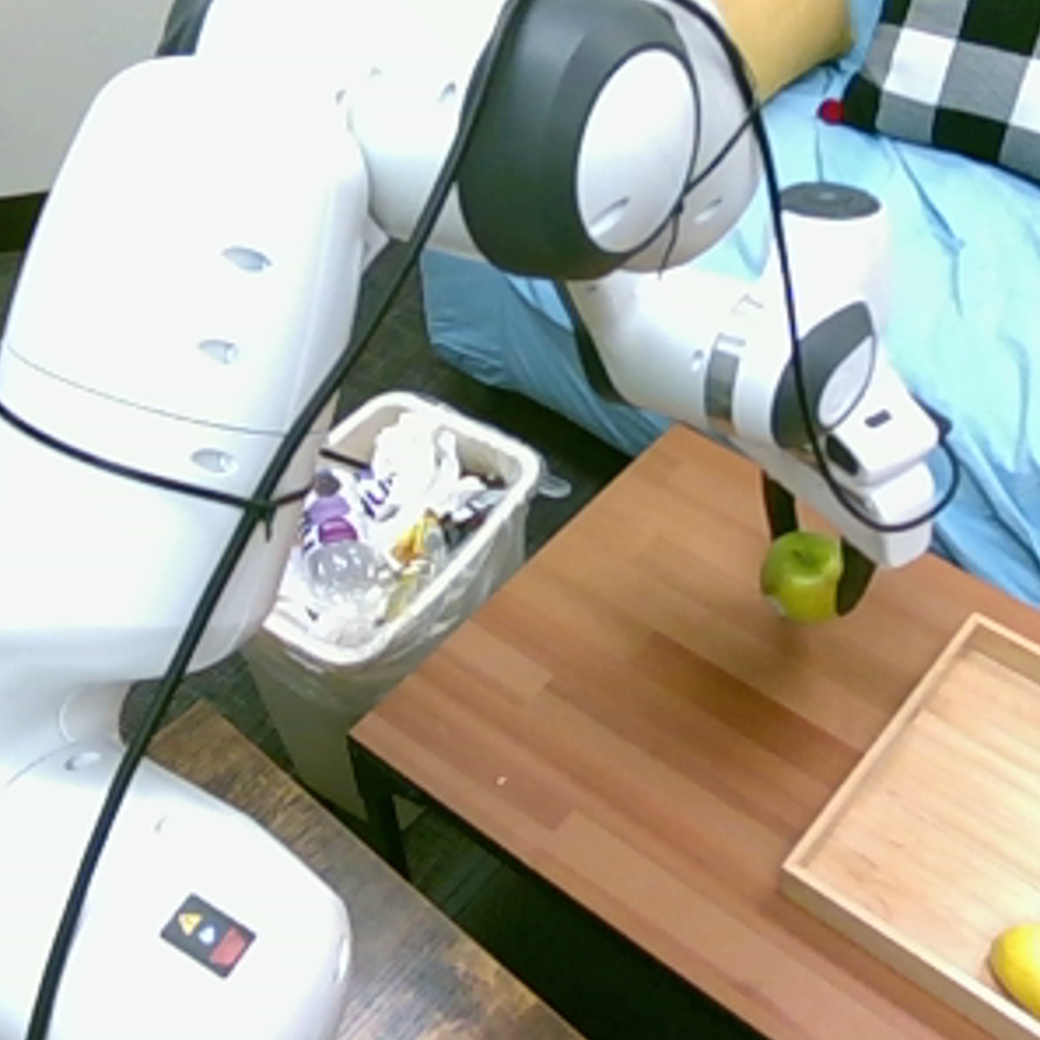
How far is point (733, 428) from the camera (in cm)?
86.8
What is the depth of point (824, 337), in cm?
82.9
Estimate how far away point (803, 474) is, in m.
1.019
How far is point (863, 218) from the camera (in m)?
0.861
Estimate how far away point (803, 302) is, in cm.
83.9
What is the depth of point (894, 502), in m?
0.936
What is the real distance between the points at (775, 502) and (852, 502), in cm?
12.6
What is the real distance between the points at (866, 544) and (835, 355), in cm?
19.6
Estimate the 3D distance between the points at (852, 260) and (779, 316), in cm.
6.9
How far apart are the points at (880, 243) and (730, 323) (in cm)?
12.0
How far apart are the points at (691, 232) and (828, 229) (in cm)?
23.3
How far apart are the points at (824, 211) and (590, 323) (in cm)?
16.4
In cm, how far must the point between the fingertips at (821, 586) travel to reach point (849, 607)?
4.2
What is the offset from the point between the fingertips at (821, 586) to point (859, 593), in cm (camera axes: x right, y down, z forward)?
2.1, 0.3, -4.4
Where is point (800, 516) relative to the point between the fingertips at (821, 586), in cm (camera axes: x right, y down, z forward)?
-1.8, -5.6, -0.7
